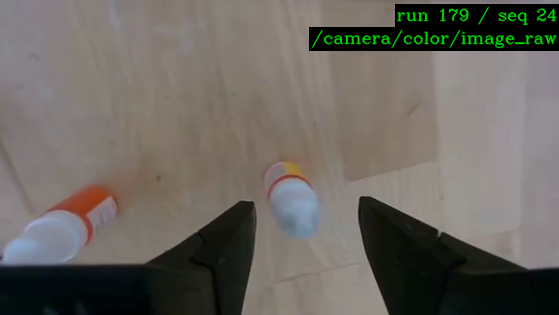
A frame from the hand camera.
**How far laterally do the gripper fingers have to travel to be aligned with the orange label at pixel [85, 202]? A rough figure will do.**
0.09 m to the left.

